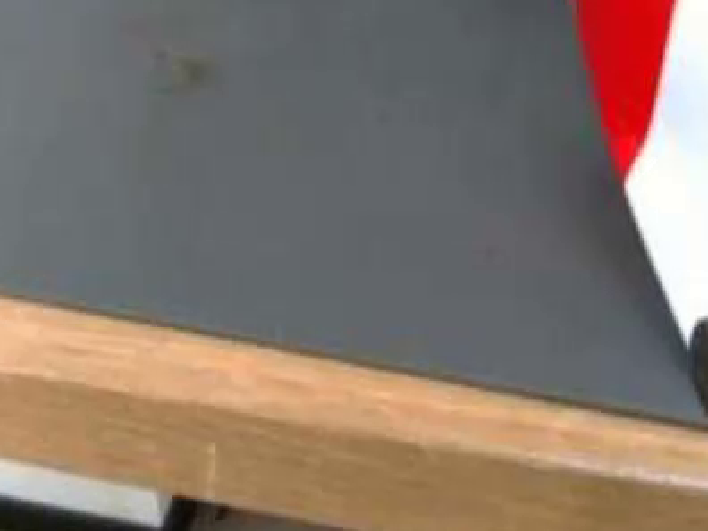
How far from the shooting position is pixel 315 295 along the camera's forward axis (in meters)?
0.231

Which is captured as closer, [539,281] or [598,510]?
[598,510]

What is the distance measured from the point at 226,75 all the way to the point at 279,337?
0.151 m

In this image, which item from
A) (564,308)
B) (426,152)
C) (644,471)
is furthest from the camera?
(426,152)

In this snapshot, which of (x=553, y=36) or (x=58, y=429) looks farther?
(x=553, y=36)

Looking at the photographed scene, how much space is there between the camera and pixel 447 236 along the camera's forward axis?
0.255 metres

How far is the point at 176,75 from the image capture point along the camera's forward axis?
1.131 ft

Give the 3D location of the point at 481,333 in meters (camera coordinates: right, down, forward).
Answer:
(0.031, 0.013, 0.218)

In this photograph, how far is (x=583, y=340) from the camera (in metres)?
0.216

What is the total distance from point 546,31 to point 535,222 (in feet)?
0.449

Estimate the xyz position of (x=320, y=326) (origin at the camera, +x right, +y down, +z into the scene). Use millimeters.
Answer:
(-8, 12, 220)

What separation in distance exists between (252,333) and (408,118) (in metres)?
0.124

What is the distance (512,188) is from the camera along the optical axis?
0.279 m

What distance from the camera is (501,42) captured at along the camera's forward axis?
0.370 meters

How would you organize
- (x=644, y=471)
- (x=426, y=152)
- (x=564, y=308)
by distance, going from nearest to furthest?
(x=644, y=471) → (x=564, y=308) → (x=426, y=152)

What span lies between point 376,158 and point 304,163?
0.024 metres

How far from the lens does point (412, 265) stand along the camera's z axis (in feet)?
0.801

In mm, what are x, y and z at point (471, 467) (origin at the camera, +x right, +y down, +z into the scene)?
(24, 32, 186)

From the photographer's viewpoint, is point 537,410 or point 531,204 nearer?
point 537,410

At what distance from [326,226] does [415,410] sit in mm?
78

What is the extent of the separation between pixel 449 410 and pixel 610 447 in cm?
3.3

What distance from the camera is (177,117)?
1.040 feet

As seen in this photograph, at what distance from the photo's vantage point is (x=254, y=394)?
0.648 ft
